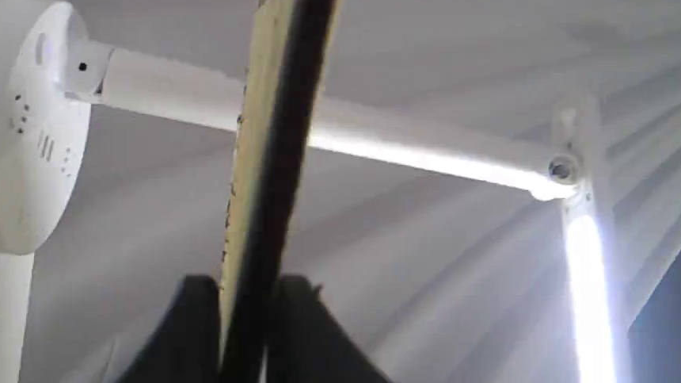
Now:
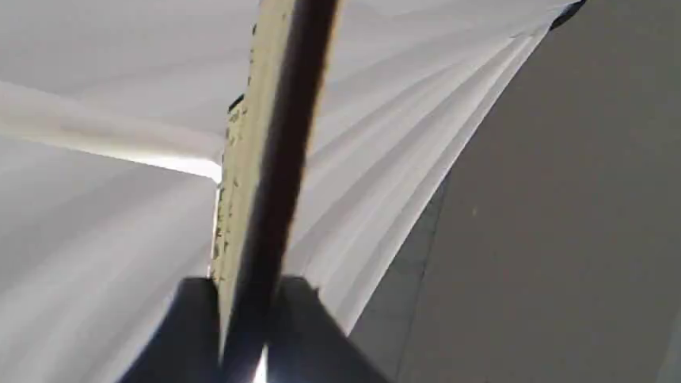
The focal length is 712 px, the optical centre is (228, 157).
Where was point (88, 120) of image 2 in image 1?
[409, 131]
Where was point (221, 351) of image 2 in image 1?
on the gripper
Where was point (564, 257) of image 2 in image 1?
out of view
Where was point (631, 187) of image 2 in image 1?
out of view
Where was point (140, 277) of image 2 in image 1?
[359, 315]
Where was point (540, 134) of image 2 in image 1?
out of view
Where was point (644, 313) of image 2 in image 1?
out of view
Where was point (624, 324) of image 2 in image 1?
out of view
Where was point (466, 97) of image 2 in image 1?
out of view
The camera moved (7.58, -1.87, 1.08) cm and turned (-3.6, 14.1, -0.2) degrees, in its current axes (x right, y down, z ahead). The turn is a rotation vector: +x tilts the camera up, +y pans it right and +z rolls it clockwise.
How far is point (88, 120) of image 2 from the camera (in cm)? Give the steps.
In image 1: (409, 131)
Lens distortion: small
Without the rotation = (409, 131) rotated by (3.6, -14.1, 0.2) degrees = (231, 88)
Parallax in x = 231 - 88 = 143 px
Pixels from centre = 231 - 228 = 3 px
Depth = (focal length * move right - pixels from centre * move ahead) / parallax = (712 * 7.58 - 3 * 1.08) / 143 = (5396.96 - 3.24) / 143 = 5393.72 / 143 = 37.7 cm
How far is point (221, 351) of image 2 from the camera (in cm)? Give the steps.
In image 1: it moves with the camera, so can't triangulate
Depth ~ 9.3 cm
